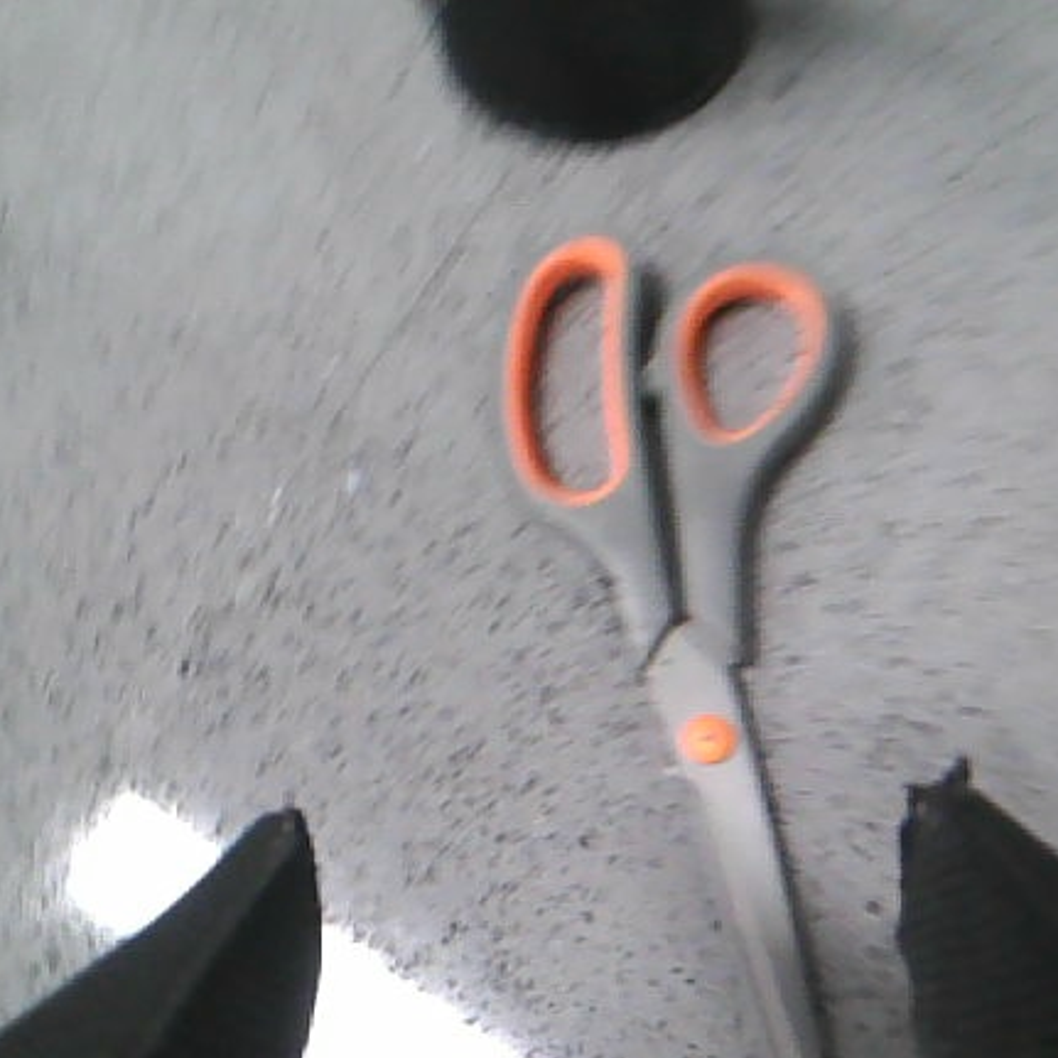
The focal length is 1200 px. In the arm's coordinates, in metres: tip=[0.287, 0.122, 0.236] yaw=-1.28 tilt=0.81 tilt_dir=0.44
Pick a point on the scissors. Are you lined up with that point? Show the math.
Scissors: pixel (666, 524)
Where the gripper would land if lowered straight down: (730, 996)
Offset right in the image ≈ -0.005 m
Offset up in the image ≈ 0.093 m
Image right, in the arm's axes = (cos(yaw), sin(yaw)) = (cos(-1.28), sin(-1.28)) = (0.287, -0.958)
Image up, in the arm's axes = (-sin(yaw), cos(yaw)) = (0.958, 0.287)
Move = offset right × image right + offset up × image up = -0.005 × (0.287, -0.958) + 0.093 × (0.958, 0.287) = (0.088, 0.031) m
Goal = tip + move = (0.287, 0.122) + (0.088, 0.031) = (0.375, 0.153) m
Distance to move = √(0.088² + 0.031²) = 0.093 m
Lined up (within 0.02 m)? 0.093 ≥ 0.02, so no
